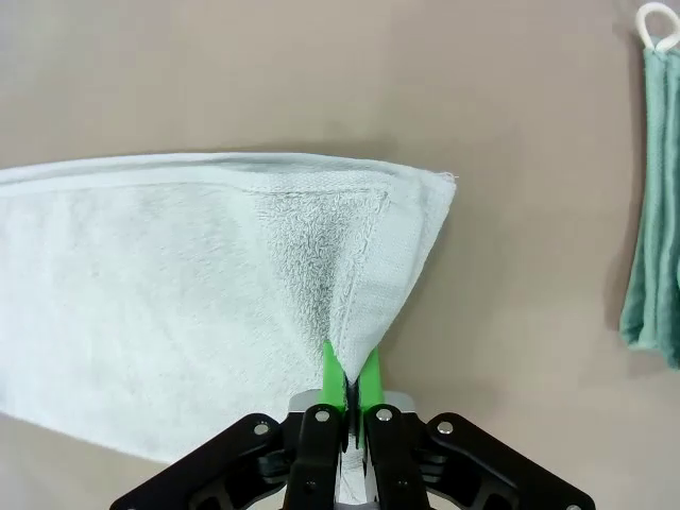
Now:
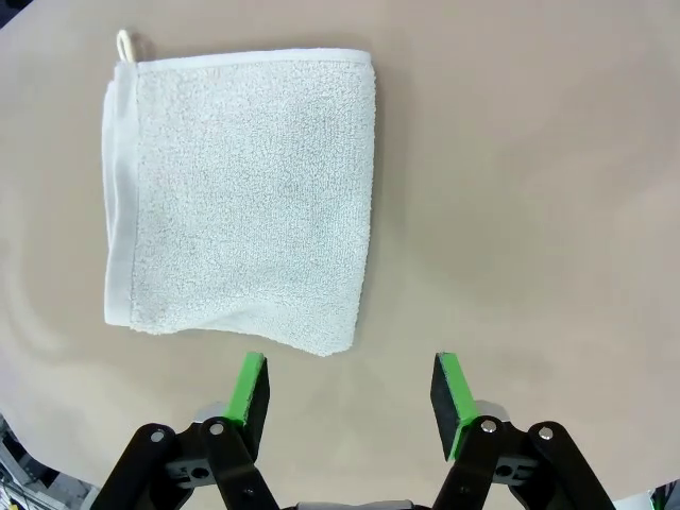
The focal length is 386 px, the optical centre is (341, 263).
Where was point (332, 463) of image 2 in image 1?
out of view
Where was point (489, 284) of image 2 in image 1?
hidden
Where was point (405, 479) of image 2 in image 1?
out of view
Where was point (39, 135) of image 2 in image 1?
out of view
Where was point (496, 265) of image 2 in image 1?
hidden
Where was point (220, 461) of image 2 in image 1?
on the gripper
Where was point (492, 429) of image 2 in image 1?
on the gripper
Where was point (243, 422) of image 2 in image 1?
on the gripper
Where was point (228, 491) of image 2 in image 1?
on the gripper
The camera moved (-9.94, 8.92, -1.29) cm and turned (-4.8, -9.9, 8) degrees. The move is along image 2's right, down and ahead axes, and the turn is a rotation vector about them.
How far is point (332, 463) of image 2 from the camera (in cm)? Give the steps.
Match in image 1: out of view, so can't triangulate
Depth by eye ≈ 32.2 cm
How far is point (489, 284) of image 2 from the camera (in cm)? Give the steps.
Match in image 1: hidden, so can't triangulate
Depth by eye ≈ 23.4 cm
